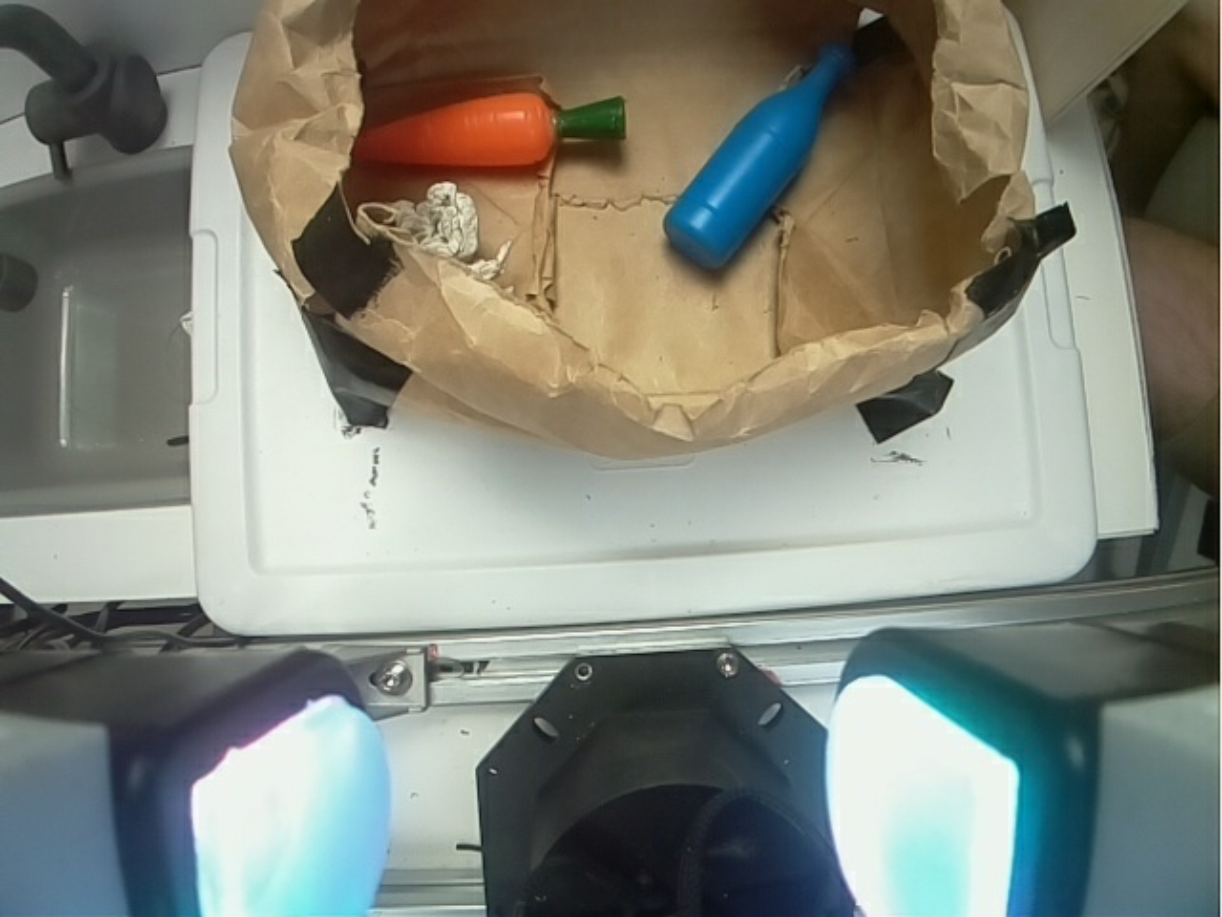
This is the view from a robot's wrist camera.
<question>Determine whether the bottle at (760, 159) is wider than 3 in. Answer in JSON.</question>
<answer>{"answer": false}</answer>
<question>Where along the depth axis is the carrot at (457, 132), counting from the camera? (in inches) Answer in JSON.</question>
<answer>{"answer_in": 10.6}</answer>
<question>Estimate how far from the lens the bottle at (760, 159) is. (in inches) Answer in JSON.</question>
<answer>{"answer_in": 10.2}</answer>
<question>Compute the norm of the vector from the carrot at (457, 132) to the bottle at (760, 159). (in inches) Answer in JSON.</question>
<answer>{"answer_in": 5.2}</answer>
